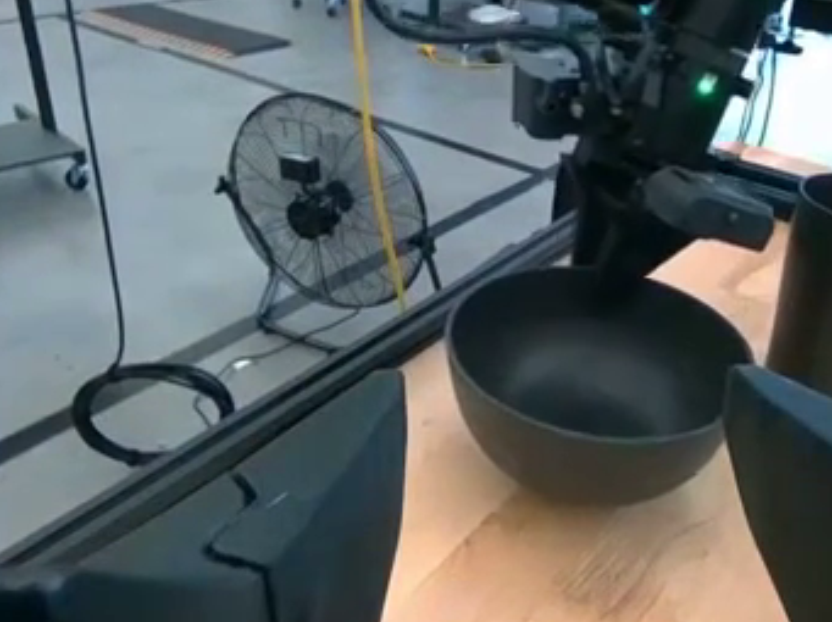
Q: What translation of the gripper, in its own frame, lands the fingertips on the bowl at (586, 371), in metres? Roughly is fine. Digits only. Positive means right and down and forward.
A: (0.04, 0.16, 0.30)
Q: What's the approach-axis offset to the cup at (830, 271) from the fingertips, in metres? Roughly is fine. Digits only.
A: 0.30
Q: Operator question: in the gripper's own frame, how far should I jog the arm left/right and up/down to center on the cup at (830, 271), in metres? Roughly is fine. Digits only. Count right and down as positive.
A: (0.17, 0.10)
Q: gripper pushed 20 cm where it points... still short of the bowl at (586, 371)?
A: Yes
